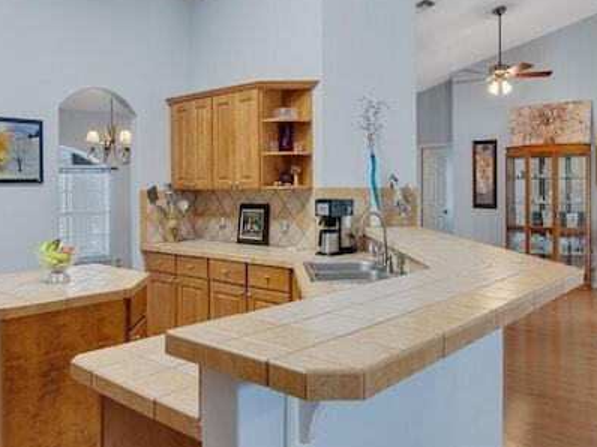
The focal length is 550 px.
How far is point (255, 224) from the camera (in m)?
4.719
